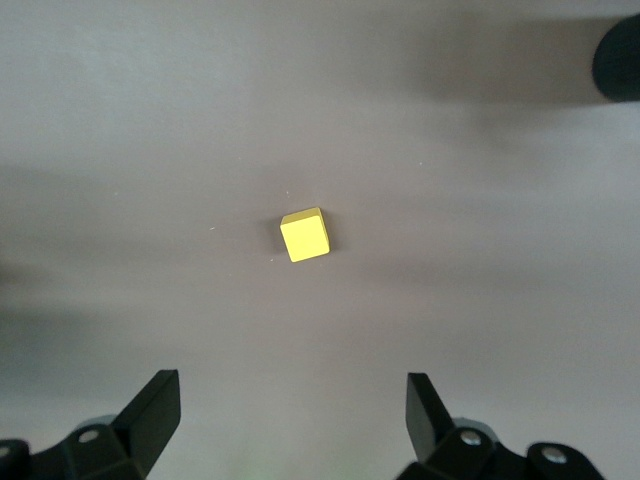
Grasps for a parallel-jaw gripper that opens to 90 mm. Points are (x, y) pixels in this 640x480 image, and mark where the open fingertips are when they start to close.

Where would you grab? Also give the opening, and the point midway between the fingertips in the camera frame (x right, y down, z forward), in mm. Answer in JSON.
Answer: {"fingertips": [[280, 238], [332, 224]], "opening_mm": 70, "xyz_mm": [-21, -13, 498]}

